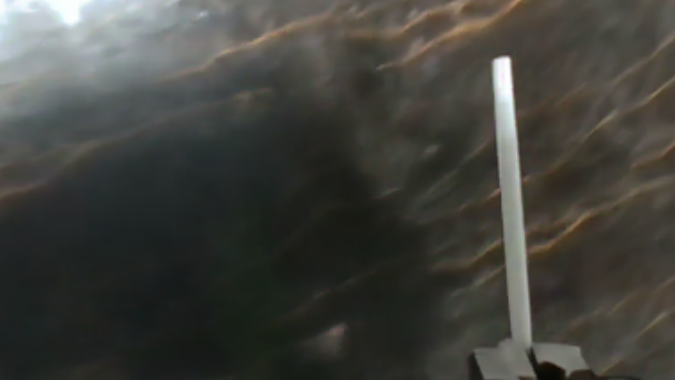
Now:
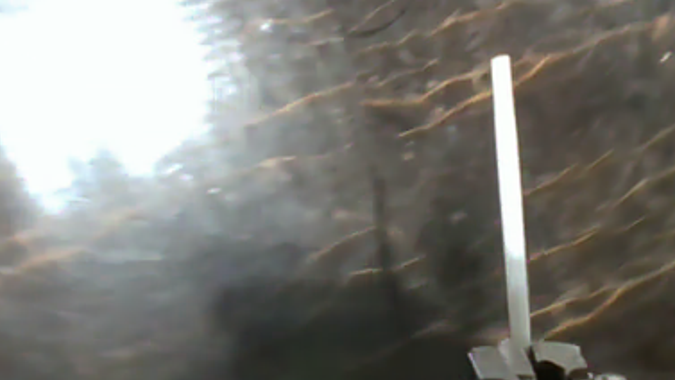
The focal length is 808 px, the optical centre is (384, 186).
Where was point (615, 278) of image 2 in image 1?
[575, 209]
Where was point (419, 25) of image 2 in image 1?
out of view
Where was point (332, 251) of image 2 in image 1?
[306, 186]
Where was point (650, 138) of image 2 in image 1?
[621, 73]
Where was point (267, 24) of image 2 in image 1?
out of view
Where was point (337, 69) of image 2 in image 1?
out of view
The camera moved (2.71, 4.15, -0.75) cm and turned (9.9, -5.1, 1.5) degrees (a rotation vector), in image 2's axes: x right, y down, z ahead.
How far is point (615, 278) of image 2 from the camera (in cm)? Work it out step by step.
Same point in image 1: (575, 209)
Lens distortion: small
Without the rotation = (575, 209) rotated by (-9.9, 5.1, -1.5) degrees = (660, 347)
Shift in y = 347 - 278 = 69 px
Pixels from centre = 347 - 186 = 161 px
Depth = (focal length * move down - pixels from centre * move ahead) / shift = (808 * 4.15 - 161 * (-0.75)) / 69 = (3353.2 - (-120.75)) / 69 = 3473.95 / 69 = 50.3 cm
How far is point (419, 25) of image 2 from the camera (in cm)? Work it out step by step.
Same point in image 1: out of view, so can't triangulate
Estimated depth ≈ 46.1 cm
